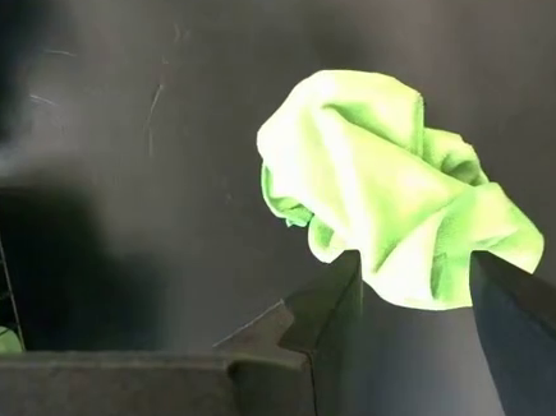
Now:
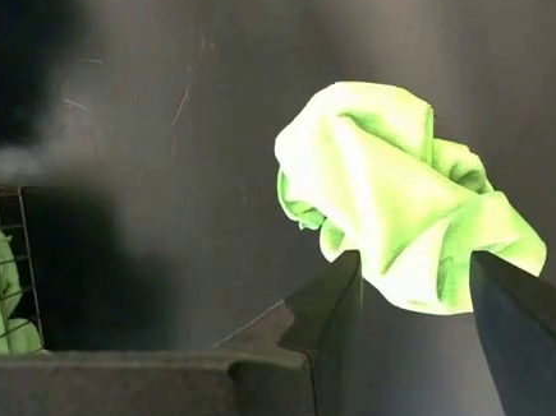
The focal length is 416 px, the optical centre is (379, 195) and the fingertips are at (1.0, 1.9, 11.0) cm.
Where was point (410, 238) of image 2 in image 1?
[402, 233]
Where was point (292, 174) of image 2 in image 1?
[275, 169]
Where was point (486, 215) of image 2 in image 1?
[481, 207]
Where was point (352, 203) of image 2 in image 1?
[340, 198]
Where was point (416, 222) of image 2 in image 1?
[407, 217]
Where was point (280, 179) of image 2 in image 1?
[264, 174]
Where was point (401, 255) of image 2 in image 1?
[394, 252]
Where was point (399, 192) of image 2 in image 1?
[389, 185]
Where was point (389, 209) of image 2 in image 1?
[379, 204]
